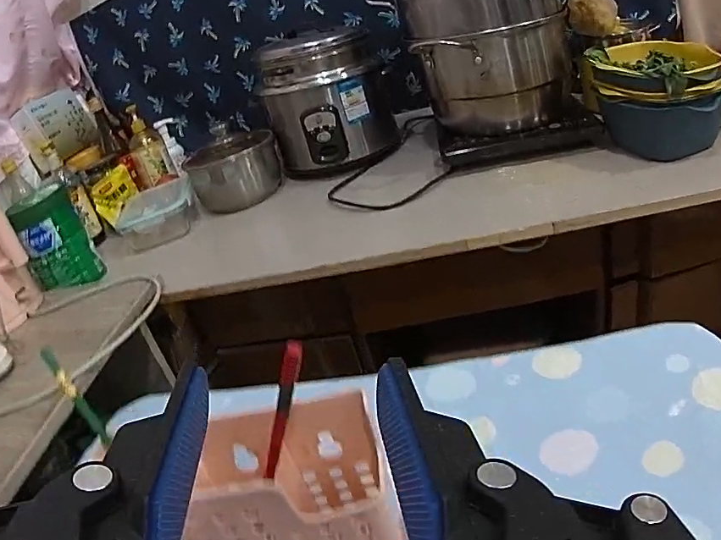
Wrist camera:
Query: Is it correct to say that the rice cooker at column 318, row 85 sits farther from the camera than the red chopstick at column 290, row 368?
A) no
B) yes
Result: B
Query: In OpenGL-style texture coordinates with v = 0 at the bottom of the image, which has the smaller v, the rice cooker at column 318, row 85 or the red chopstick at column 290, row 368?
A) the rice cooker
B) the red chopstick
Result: B
